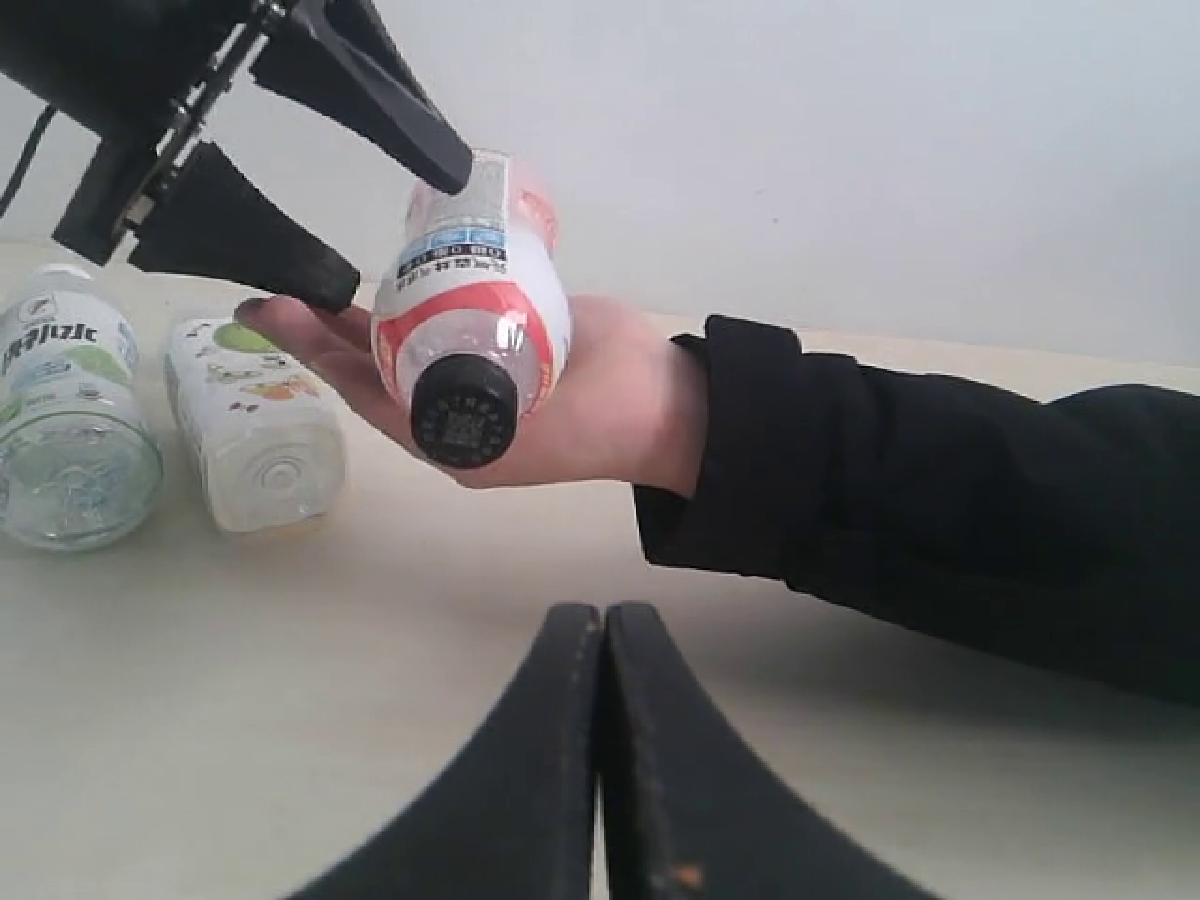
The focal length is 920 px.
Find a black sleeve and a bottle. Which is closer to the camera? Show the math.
Black sleeve: at (994, 520), depth ≈ 29.1 cm
Bottle: at (473, 314), depth ≈ 23.1 cm
Depths: 23.1 < 29.1
Closer: bottle
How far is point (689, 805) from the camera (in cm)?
7.3
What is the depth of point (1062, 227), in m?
0.602
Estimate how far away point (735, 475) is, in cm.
29.1
